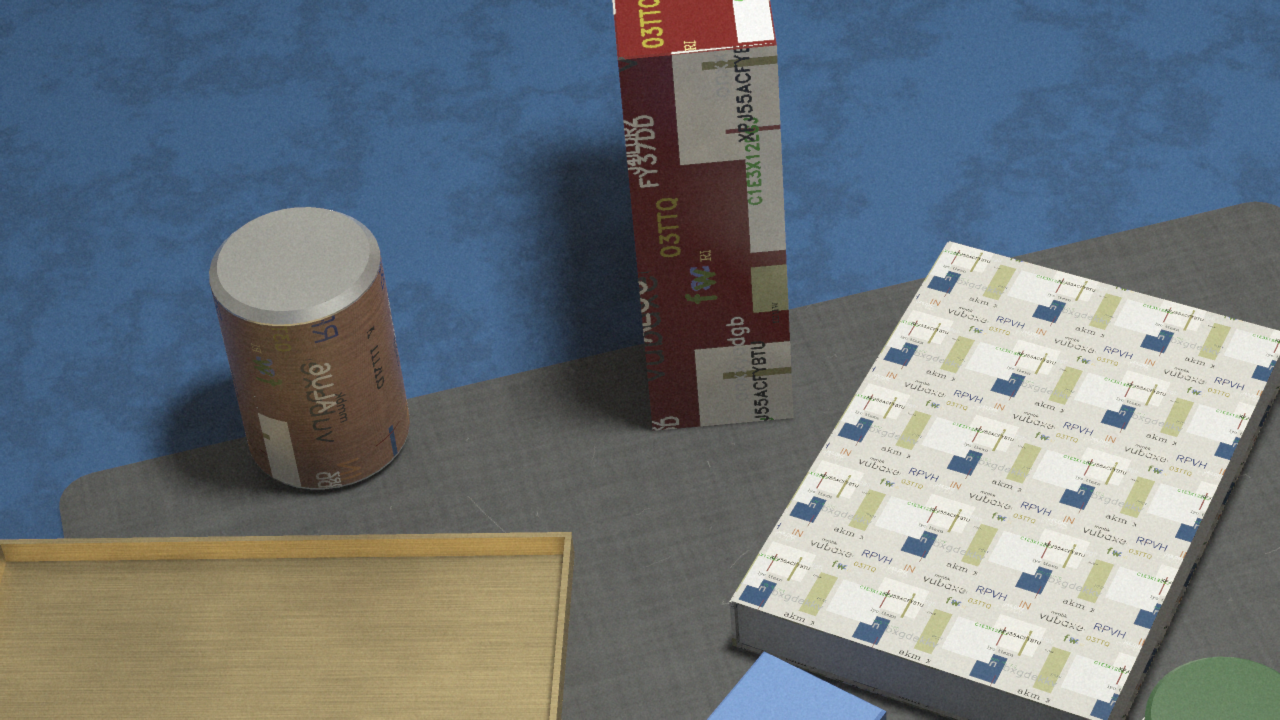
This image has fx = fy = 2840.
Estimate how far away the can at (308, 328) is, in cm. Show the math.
Physical span ≈ 12.6 cm
Endpoints: (281, 210), (345, 485)
Apparent span = √((345 - 281)² + (485 - 210)²) = 282 px
Distance from the camera = focal length · physical span / apparent span = 2840 · 12.6 / 282 = 126.9 cm
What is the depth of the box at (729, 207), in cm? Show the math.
Physical span ≈ 6.3 cm
Endpoints: (632, 215), (783, 203)
Apparent span = √((783 - 632)² + (215 - 203)²) = 151 px
Distance from the camera = focal length · physical span / apparent span = 2840 · 6.3 / 151 = 118.5 cm
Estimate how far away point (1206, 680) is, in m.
1.022
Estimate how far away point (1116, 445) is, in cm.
121.9
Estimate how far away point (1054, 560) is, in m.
1.175
